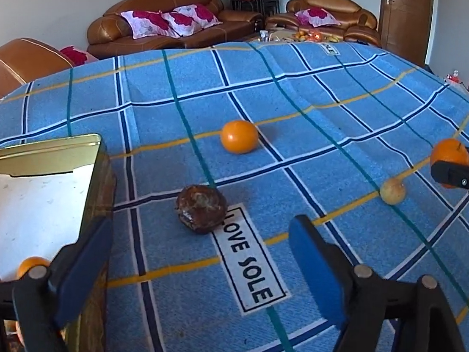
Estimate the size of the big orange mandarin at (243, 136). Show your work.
Real size ≈ 4.0 cm
Edges: (220, 136), (257, 136)
Apparent size = 257 - 220 = 37 px
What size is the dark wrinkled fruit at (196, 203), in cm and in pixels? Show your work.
Real size ≈ 4.0 cm
Edges: (180, 192), (221, 222)
Apparent size = √((221 - 180)² + (222 - 192)²) = 51 px
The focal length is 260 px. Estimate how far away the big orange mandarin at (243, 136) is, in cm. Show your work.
Depth = focal length × real size / apparent size = 260 × 4.0 / 37 = 28.1 cm
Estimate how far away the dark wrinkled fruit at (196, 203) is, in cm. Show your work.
Depth = focal length × real size / apparent size = 260 × 4.0 / 51 = 20.4 cm
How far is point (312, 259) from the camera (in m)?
0.08
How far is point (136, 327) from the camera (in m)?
0.14
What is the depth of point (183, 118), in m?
0.33
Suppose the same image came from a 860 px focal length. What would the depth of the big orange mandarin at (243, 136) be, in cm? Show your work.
Depth = focal length × real size / apparent size = 860 × 4.0 / 37 = 93.0 cm
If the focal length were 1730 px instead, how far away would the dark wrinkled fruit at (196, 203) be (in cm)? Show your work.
Depth = focal length × real size / apparent size = 1730 × 4.0 / 51 = 135.7 cm
